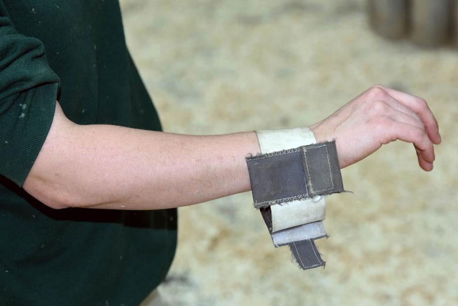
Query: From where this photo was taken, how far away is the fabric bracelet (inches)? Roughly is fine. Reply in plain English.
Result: The depth of the fabric bracelet is 32 in.
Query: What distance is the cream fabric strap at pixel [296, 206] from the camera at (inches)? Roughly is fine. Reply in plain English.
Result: Along the camera's viewing axis, the cream fabric strap at pixel [296, 206] is 32 in out.
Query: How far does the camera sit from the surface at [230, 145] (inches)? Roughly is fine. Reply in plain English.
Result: The surface at [230, 145] appears at a camera distance of 32 in.
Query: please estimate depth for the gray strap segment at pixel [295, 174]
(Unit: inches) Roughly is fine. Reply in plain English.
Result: Seen from the camera, the gray strap segment at pixel [295, 174] lies at a depth of 32 in.
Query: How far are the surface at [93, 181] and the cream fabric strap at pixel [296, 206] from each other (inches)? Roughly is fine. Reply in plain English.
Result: The 3D distance between the surface at [93, 181] and the cream fabric strap at pixel [296, 206] comes to 7 in.
